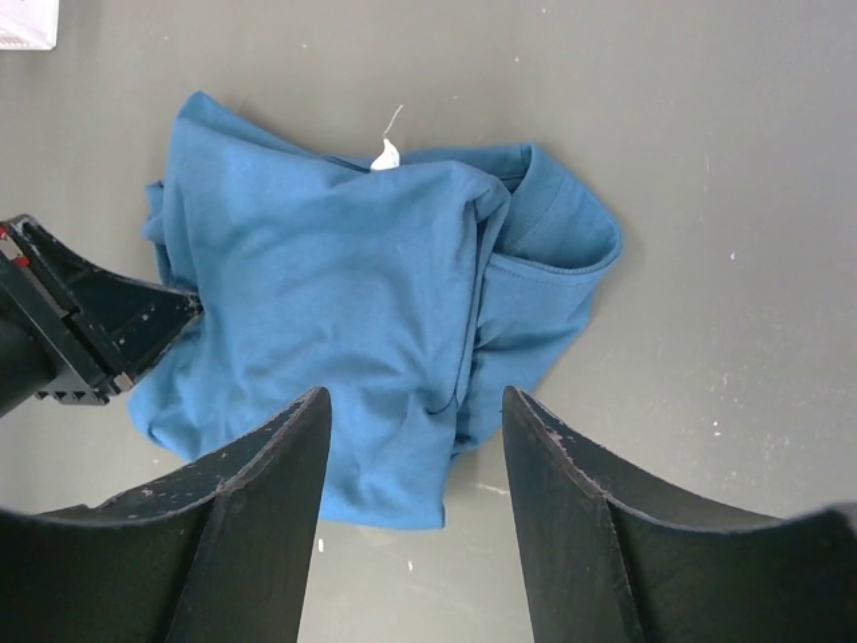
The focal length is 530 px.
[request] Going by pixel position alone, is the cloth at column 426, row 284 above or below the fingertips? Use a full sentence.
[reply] In the image, the cloth at column 426, row 284 is above the fingertips.
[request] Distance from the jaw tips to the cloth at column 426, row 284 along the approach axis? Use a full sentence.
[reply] The fingertips would draw even with the cloth at column 426, row 284 after a forward move of 4 in.
